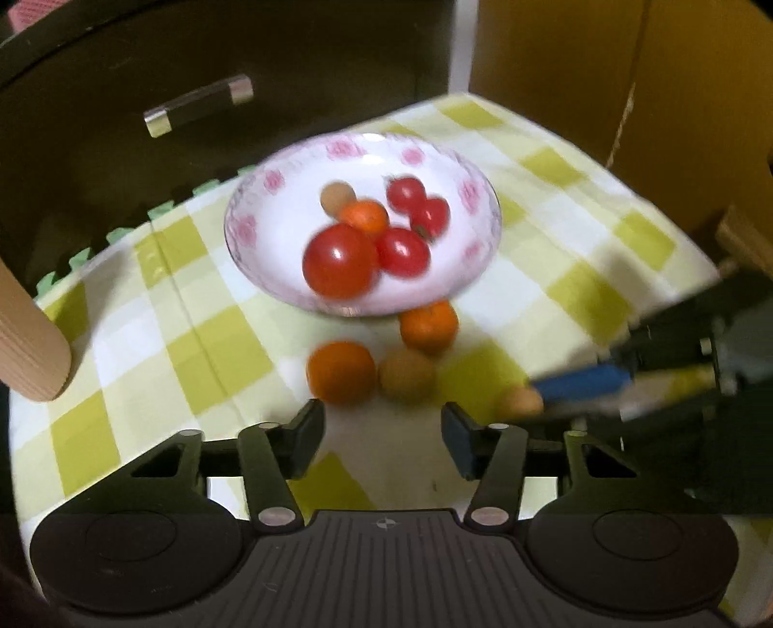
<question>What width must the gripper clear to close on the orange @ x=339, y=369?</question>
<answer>3.3 cm.</answer>
